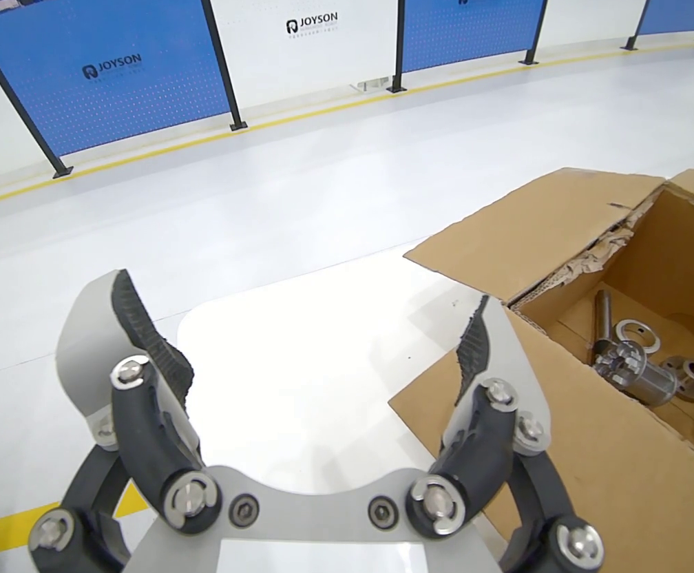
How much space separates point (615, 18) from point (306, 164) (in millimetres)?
3703

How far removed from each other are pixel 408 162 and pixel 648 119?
1.908 m

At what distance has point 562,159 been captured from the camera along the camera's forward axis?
2080 mm

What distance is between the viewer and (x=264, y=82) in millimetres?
2455

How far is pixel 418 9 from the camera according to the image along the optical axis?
254.9 cm

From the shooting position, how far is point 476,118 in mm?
2509

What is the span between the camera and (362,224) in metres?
1.664

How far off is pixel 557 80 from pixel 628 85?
602 millimetres

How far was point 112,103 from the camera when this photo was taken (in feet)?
6.908

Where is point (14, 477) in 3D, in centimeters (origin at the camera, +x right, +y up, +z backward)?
(-98.5, -57.3, -81.8)

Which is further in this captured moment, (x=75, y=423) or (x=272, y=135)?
(x=272, y=135)

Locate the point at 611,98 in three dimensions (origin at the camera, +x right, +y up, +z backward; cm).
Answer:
(213.9, 151.7, -270.8)

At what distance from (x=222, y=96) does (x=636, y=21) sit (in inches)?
169.78

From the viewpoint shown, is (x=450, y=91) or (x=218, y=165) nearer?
(x=218, y=165)

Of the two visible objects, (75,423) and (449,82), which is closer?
(75,423)

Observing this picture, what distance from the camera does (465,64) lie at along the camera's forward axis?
10.194ft

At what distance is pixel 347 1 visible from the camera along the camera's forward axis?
2313 millimetres
